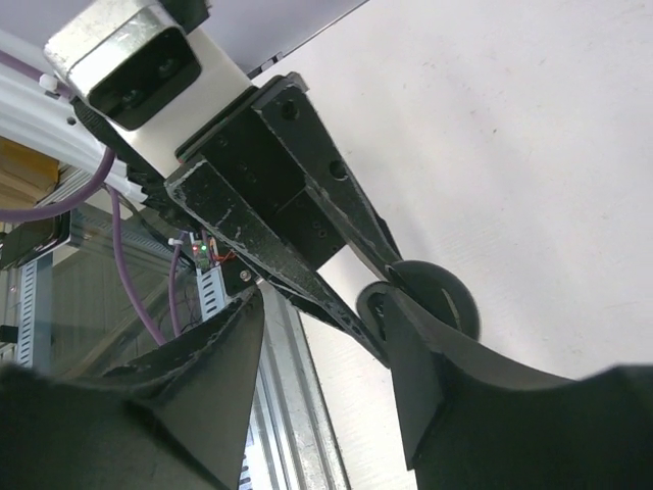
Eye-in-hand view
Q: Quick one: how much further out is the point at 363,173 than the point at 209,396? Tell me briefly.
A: Approximately 384 mm.
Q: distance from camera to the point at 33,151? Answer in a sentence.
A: I'd say 716 mm.
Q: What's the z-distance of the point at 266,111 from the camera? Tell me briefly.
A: Close to 163 mm.
